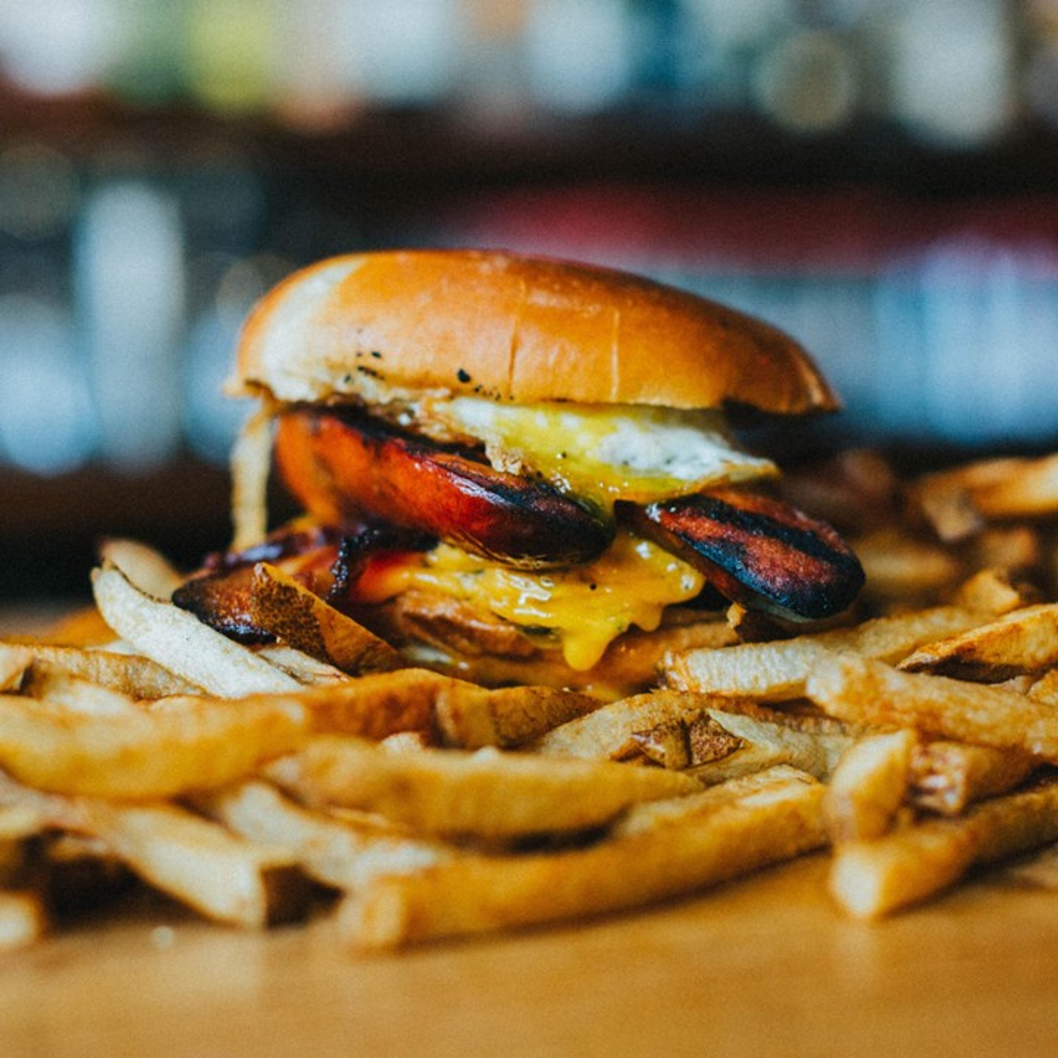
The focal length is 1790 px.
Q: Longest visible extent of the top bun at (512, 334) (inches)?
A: 4.3 inches
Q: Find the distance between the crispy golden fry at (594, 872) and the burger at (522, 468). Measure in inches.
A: 3.6 inches
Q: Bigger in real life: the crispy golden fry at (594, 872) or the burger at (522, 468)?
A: the burger
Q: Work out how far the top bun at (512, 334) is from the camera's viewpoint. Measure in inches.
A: 13.5 inches
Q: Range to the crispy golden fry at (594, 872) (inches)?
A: 10.8 inches
